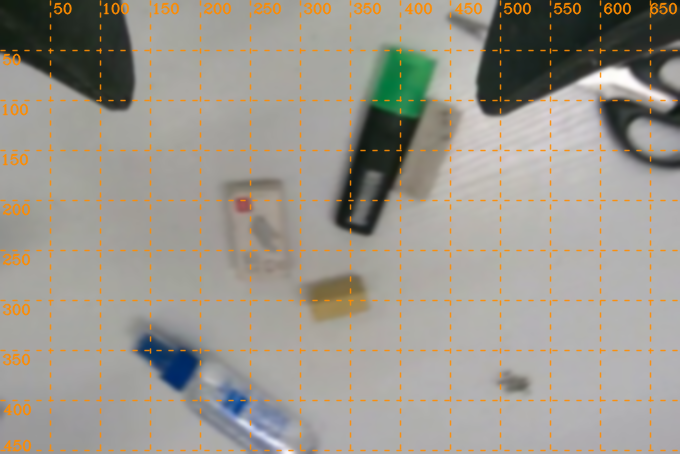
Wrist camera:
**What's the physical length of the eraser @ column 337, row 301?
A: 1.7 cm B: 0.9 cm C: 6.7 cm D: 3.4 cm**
D

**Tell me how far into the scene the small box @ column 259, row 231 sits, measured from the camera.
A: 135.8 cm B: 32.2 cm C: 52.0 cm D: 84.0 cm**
B

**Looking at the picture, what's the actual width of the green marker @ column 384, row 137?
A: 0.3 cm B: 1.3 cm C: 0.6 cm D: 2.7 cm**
D

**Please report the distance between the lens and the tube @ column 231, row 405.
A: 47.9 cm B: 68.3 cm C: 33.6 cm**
C

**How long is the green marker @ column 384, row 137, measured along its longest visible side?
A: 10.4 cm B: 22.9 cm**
A

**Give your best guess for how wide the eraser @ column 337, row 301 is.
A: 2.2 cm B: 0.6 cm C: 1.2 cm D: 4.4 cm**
A

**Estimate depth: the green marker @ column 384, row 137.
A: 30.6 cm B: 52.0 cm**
A

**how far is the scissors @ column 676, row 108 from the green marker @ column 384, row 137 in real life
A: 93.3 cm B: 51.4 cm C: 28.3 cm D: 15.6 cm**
D

